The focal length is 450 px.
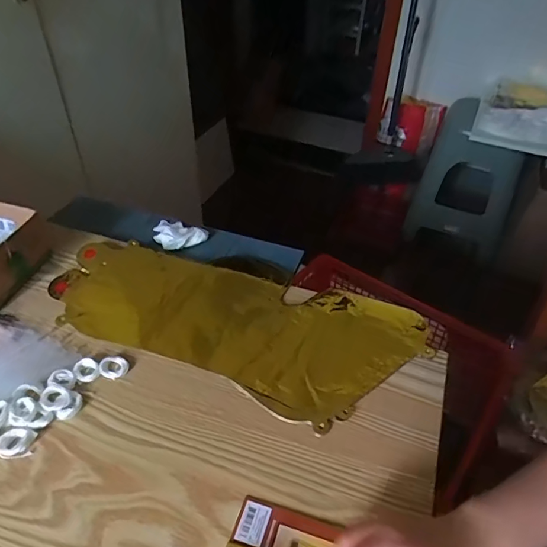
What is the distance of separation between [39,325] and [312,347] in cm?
32.3

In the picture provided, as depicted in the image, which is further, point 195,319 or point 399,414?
point 195,319

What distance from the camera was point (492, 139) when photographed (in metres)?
1.736

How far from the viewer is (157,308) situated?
21.32 inches

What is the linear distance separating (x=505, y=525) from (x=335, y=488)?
136 mm

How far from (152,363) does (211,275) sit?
144 millimetres

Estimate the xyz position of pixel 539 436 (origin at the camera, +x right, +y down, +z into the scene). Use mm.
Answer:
(428, 262, 728)

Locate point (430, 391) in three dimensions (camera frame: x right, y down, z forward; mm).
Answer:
(167, 125, 481)

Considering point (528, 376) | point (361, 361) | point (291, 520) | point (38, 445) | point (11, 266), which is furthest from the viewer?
point (528, 376)

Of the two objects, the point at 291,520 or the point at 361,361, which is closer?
the point at 291,520

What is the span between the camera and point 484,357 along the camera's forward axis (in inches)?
35.37

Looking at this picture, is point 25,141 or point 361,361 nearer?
point 361,361

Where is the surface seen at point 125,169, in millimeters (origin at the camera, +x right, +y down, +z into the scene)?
(-532, -374, 1625)

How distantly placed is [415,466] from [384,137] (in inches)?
78.66

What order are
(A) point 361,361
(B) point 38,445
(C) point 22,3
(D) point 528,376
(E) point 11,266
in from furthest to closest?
1. (D) point 528,376
2. (C) point 22,3
3. (E) point 11,266
4. (A) point 361,361
5. (B) point 38,445

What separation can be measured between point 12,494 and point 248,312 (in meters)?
0.288

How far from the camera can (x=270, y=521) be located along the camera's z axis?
38.0 cm

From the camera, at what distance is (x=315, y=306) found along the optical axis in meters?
0.560

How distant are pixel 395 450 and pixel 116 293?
374 millimetres

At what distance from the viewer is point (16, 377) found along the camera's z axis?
1.553 ft

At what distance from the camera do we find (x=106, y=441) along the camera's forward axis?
43.0 centimetres

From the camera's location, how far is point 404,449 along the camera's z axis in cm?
42.8

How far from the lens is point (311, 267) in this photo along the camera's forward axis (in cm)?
105.4
